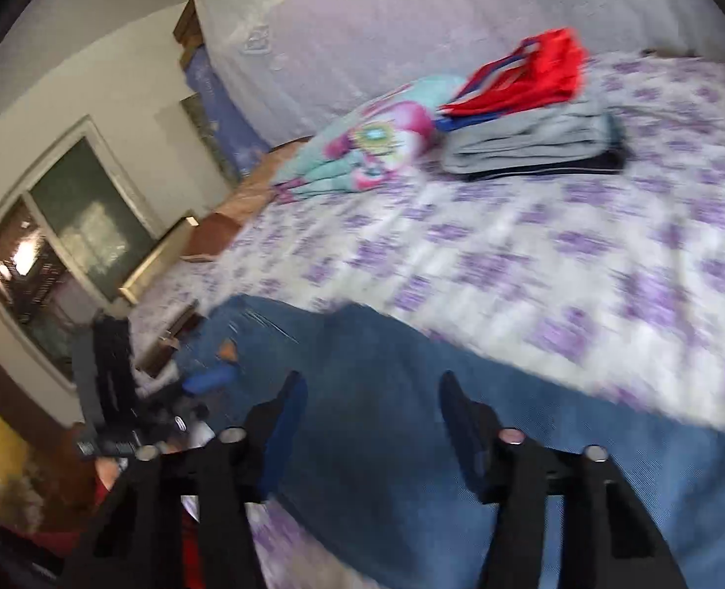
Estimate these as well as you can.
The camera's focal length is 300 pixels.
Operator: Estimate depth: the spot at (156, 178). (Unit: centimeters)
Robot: 136.3 cm.
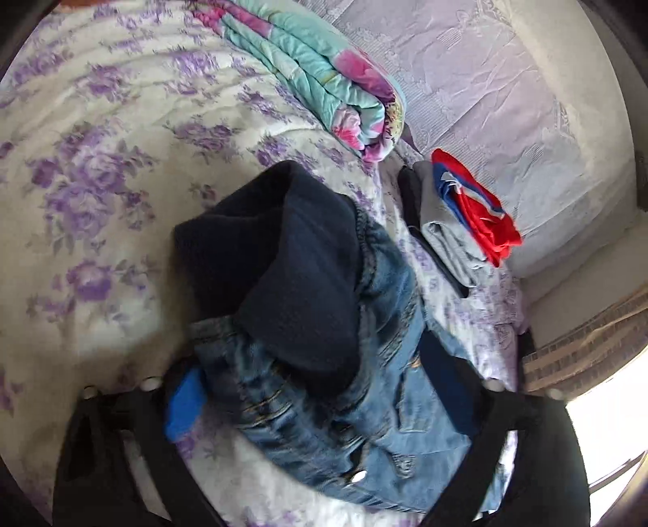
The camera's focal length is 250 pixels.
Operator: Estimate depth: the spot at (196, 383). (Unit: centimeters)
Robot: 7.3 cm.
